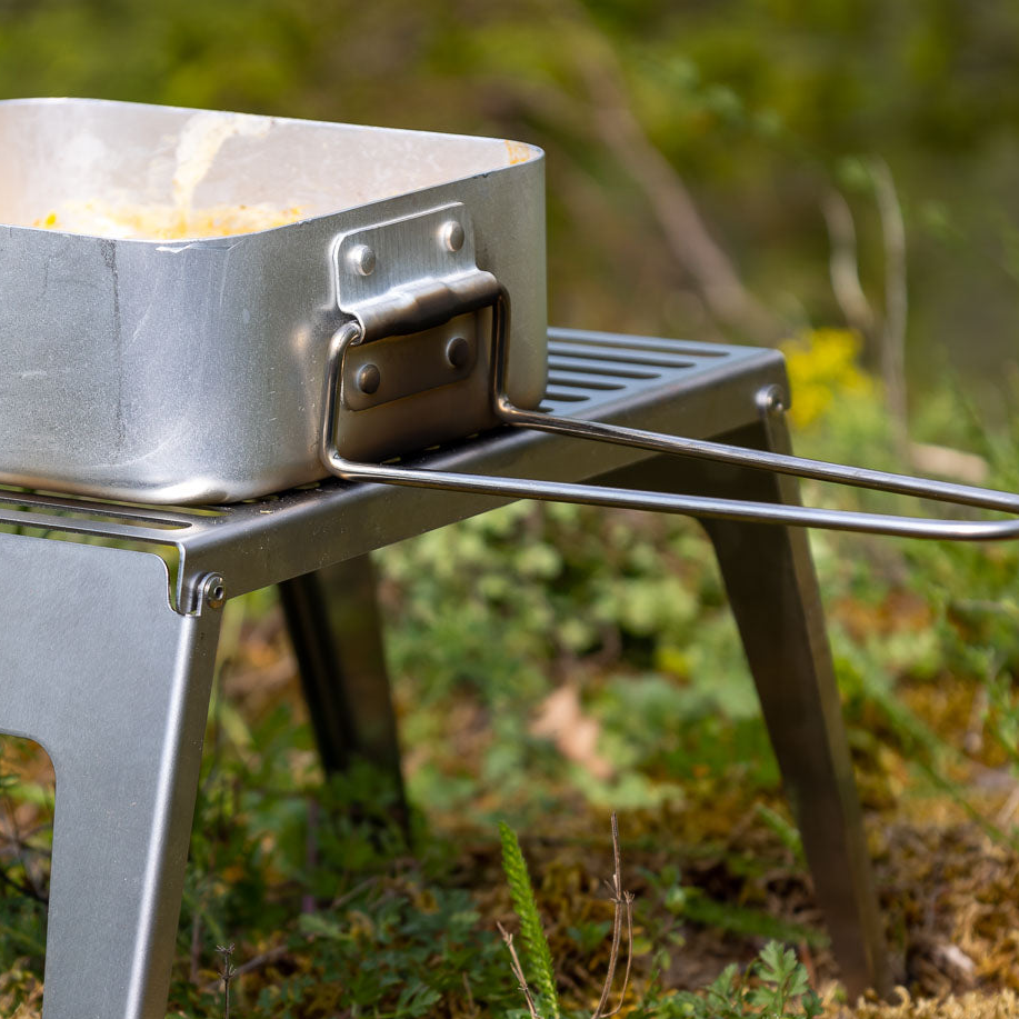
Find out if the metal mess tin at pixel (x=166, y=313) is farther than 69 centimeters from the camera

no

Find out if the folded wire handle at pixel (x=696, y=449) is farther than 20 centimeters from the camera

yes

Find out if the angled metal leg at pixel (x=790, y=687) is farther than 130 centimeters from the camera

no

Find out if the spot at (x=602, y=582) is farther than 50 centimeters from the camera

yes

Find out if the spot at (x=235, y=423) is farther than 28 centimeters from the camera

yes

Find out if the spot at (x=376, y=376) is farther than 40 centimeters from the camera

yes

